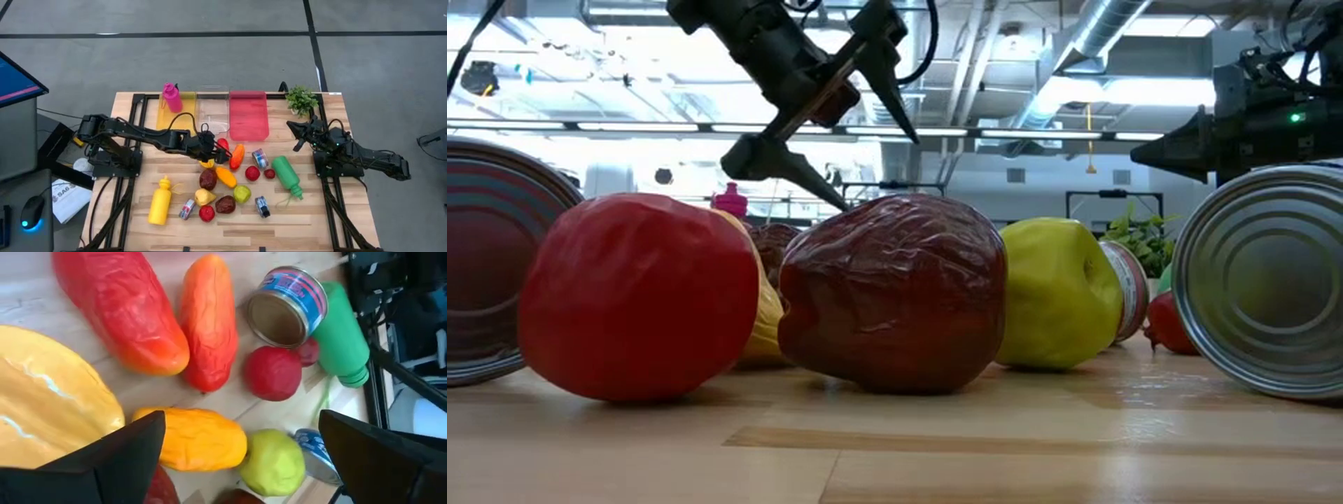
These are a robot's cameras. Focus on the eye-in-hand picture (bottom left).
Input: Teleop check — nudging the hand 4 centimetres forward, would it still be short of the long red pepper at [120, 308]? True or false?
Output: True.
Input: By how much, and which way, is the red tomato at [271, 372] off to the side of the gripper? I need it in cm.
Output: 4.0 right
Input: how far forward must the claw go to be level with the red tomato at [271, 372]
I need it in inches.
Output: 5.3
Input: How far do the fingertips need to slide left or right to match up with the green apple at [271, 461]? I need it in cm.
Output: 3.8 right
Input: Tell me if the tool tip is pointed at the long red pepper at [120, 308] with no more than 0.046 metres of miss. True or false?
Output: False.
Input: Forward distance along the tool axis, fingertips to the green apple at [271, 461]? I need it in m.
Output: 0.094
